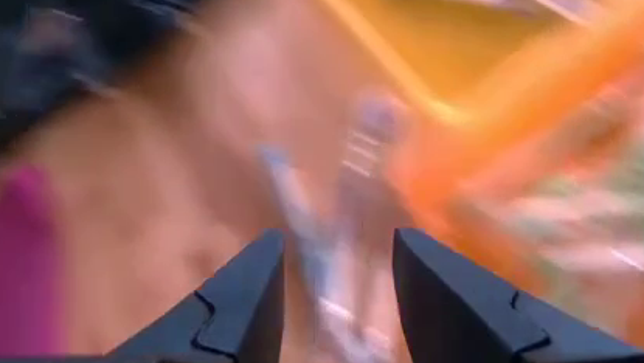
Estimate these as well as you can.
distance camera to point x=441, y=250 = 9.3 centimetres
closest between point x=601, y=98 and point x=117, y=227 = Point x=601, y=98
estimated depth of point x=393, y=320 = 30.3 centimetres
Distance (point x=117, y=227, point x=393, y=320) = 24.5 centimetres
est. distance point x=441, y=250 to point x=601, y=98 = 26.8 centimetres
